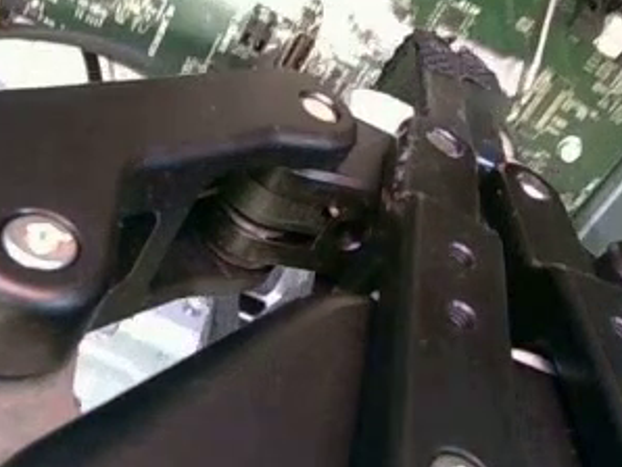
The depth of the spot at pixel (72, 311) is 70 millimeters.
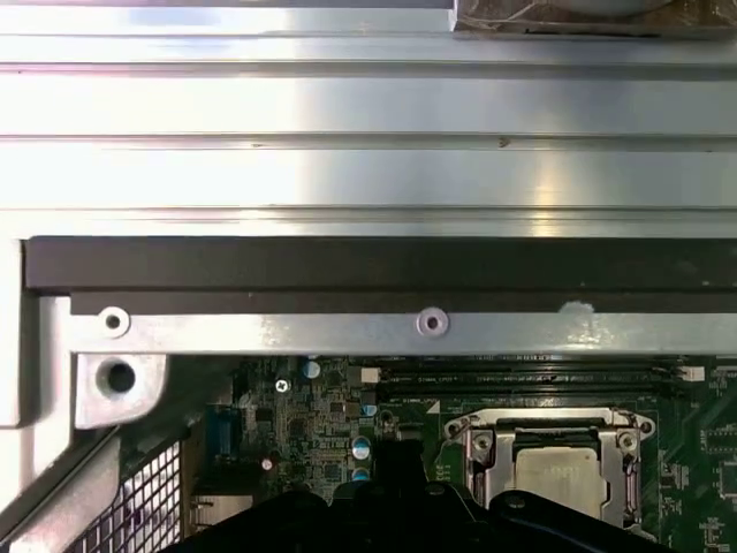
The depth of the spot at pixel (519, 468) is 211 millimeters.
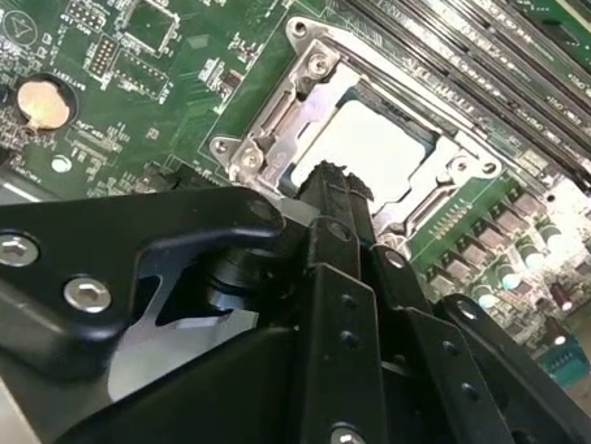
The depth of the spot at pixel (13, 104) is 205 millimeters.
